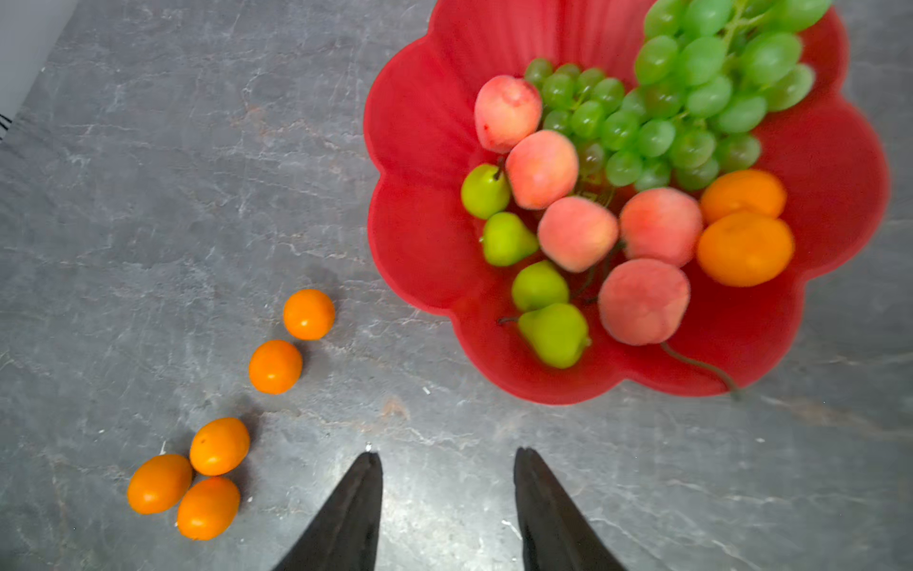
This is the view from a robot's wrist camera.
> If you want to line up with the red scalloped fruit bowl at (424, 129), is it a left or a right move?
left
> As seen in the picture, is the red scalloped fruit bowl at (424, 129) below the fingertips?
no
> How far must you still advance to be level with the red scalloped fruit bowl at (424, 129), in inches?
6.7
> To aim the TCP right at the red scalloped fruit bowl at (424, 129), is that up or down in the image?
up
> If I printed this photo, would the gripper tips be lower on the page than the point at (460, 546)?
no
